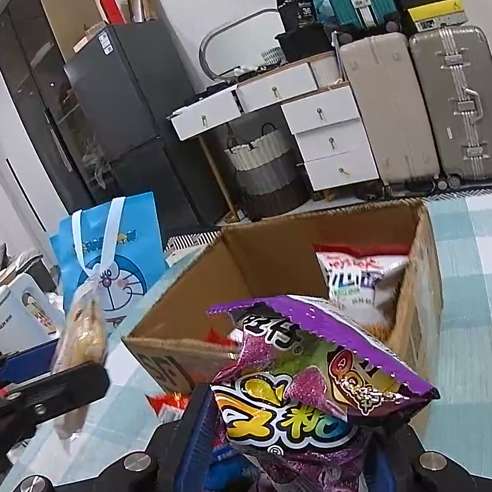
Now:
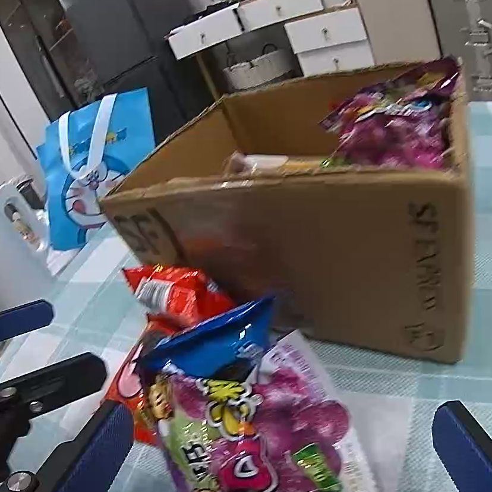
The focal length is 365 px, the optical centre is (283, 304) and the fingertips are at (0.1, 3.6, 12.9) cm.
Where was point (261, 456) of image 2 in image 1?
out of view
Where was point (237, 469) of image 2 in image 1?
out of view
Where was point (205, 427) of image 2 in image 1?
out of view
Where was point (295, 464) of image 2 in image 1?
out of view
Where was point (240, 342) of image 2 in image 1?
[243, 464]
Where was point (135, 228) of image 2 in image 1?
[155, 365]
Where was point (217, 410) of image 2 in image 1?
out of view
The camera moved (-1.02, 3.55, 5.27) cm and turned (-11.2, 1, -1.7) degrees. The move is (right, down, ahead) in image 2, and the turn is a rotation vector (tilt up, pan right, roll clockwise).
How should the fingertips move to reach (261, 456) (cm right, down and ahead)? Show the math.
Same point in image 1: out of view, so can't triangulate
Depth ≈ 12.9 cm
Right of the camera ≈ -0.8 cm
Down from the camera ≈ 5.7 cm
Offset = (right, down, depth) − fingertips = (-0.8, 5.7, 12.9) − (0.1, 3.6, 12.9) = (-0.9, 2.1, 0.0) cm
Between the fingers? no
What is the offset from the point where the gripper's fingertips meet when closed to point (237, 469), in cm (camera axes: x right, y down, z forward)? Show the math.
Same point in image 1: out of view, so can't triangulate
Depth ≈ 12.2 cm
Right of the camera ≈ -1.7 cm
Down from the camera ≈ 6.0 cm
Offset = (right, down, depth) − fingertips = (-1.7, 6.0, 12.2) − (0.1, 3.6, 12.9) = (-1.8, 2.4, -0.7) cm
Between the fingers? no
